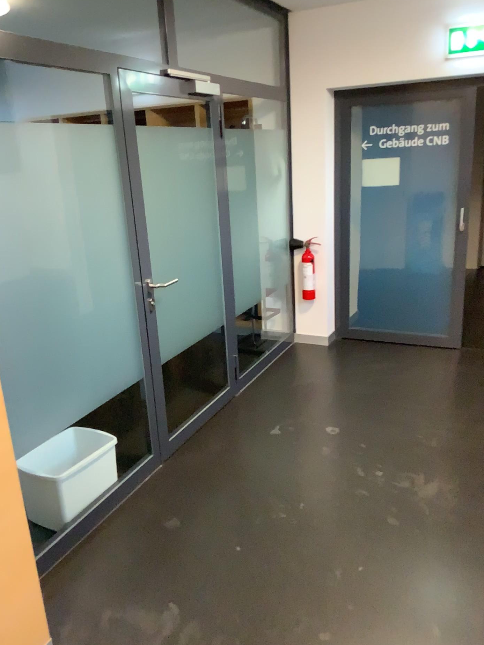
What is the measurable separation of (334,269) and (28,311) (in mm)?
3087

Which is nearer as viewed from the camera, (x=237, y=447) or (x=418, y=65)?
(x=237, y=447)

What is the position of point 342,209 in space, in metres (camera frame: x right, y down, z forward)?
(0.83, -0.93, 4.55)

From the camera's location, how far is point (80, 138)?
7.58 ft

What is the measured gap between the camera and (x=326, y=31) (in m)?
4.06

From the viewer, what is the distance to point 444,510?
252cm

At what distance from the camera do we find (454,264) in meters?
4.29

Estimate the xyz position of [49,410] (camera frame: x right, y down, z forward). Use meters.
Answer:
(-0.79, 0.36, 2.27)

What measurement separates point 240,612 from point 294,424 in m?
1.47

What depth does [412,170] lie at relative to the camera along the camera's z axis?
429cm

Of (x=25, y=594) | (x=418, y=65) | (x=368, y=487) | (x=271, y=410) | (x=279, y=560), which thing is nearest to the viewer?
(x=25, y=594)

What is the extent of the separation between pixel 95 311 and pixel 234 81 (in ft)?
6.44

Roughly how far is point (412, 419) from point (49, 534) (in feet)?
6.98

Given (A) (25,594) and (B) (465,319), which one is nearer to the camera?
(A) (25,594)

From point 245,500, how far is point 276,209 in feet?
8.69

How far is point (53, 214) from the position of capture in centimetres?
220

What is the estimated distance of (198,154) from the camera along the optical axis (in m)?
3.20

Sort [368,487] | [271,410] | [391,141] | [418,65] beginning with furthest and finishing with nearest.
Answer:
[391,141]
[418,65]
[271,410]
[368,487]

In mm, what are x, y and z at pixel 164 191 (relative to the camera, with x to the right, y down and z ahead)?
(-409, -689, 2895)

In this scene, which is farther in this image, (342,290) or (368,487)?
(342,290)

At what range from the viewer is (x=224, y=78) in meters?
3.52

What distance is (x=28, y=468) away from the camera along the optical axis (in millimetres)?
2540

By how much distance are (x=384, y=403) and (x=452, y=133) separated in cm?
206
